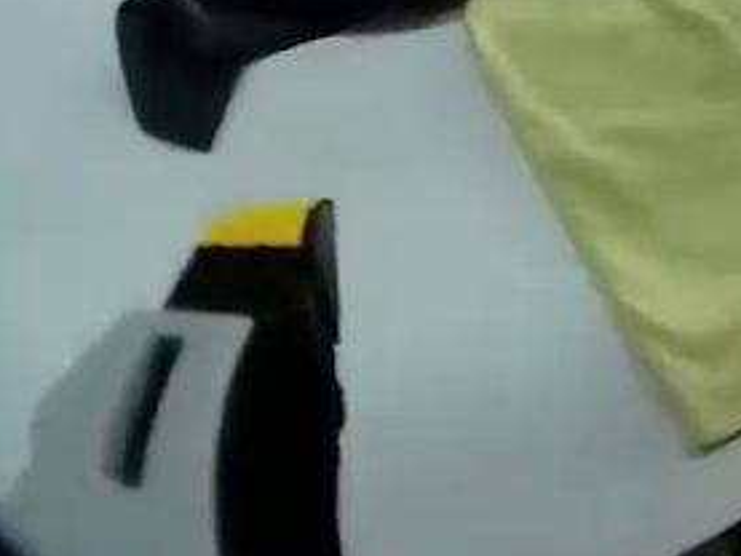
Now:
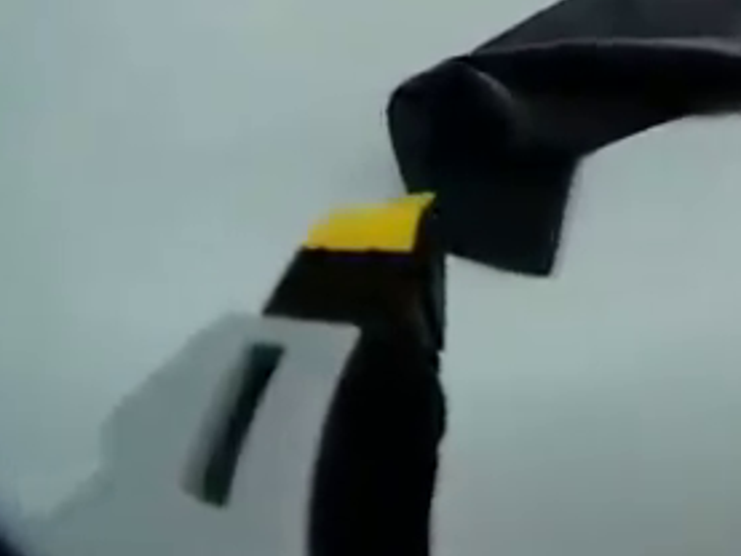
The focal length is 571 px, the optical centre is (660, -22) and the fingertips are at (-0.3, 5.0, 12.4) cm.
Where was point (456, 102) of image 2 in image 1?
[161, 15]
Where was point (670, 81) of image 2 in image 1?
[325, 5]
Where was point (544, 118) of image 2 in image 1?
[224, 31]
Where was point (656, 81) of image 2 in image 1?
[315, 4]
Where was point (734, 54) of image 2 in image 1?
out of view
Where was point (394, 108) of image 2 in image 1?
[121, 19]
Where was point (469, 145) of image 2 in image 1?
[165, 50]
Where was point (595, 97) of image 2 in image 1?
[266, 16]
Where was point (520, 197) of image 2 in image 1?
[194, 91]
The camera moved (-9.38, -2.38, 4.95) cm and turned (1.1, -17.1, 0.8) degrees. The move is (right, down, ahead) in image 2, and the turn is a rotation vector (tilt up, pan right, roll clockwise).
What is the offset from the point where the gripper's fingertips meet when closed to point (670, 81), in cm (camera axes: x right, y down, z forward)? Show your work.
Same point in image 1: (325, 5)
Lens distortion: too large to triangulate
Depth by eye ≈ 24.3 cm
Right of the camera = (x − centre x) × depth ÷ focal length = (670 − 660) × 24.3 ÷ 571 = 0.4 cm
Down from the camera = (y − centre y) × depth ÷ focal length = (81 − (-22)) × 24.3 ÷ 571 = 4.4 cm
From the fingertips = (right, down, depth) − fingertips = (0.4, 4.4, 24.3) − (-0.3, 5.0, 12.4) = (0.7, -0.6, 11.9) cm
Would closing now pinch that exact spot? no
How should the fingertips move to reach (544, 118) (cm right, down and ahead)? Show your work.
Same point in image 1: (224, 31)
Lens distortion: too large to triangulate
Depth by eye ≈ 22.3 cm
Right of the camera ≈ -4.7 cm
Down from the camera ≈ 5.7 cm
From the fingertips = (right, down, depth) − fingertips = (-4.7, 5.7, 22.3) − (-0.3, 5.0, 12.4) = (-4.4, 0.7, 9.9) cm
Would closing now pinch that exact spot? no
